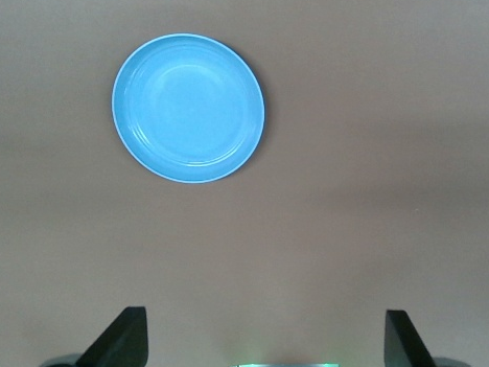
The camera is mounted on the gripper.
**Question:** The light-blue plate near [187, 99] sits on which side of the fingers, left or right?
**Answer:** left

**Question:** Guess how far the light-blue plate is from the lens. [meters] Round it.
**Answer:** 0.55

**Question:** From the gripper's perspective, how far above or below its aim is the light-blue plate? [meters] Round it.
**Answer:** up by 0.11

